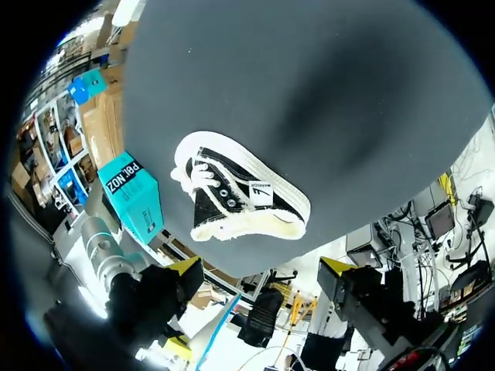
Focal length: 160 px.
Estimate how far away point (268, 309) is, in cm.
158.6
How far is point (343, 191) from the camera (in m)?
0.221
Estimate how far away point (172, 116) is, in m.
0.266
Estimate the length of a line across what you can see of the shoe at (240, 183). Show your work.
Real size: about 14.6 cm
Endpoints: (240, 144), (241, 235)
Size in pixels = sqrt((241 - 240)^2 + (235 - 144)^2) = 91 px
